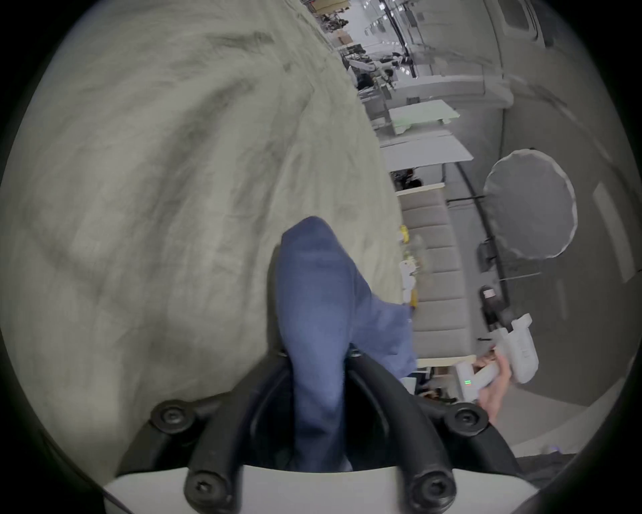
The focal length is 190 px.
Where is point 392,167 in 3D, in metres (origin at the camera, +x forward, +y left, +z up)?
(2.622, -1.100, 1.399)

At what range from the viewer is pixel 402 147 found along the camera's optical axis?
9.221 feet

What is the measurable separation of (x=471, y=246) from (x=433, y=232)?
21.679 feet

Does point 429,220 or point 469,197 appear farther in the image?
point 469,197

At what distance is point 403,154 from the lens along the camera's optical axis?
2684 mm

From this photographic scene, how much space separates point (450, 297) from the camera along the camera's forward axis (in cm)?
87.0

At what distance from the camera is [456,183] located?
6464 mm

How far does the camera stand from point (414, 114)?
2.84 meters

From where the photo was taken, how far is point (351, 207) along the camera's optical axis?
0.24 meters

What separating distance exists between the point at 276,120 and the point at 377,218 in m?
0.34

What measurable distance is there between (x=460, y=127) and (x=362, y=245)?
765.8 centimetres

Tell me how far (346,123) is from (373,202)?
0.17 metres

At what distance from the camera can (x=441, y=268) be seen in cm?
95.9

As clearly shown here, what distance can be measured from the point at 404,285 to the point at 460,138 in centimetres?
753.4

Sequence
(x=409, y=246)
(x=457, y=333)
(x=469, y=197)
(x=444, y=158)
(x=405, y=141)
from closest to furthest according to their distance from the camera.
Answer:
1. (x=457, y=333)
2. (x=409, y=246)
3. (x=469, y=197)
4. (x=444, y=158)
5. (x=405, y=141)

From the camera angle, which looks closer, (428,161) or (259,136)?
(259,136)

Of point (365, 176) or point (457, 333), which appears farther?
point (457, 333)

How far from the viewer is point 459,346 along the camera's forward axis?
0.74 metres

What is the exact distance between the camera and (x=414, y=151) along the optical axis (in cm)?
260.2

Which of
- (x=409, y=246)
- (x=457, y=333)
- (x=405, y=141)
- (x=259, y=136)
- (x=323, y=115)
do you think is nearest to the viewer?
(x=259, y=136)

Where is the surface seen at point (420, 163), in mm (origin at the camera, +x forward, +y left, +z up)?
(2377, -1488, 1412)

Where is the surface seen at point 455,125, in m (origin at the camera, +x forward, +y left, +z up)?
(4.332, -4.561, 4.492)

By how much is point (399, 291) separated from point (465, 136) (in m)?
7.70
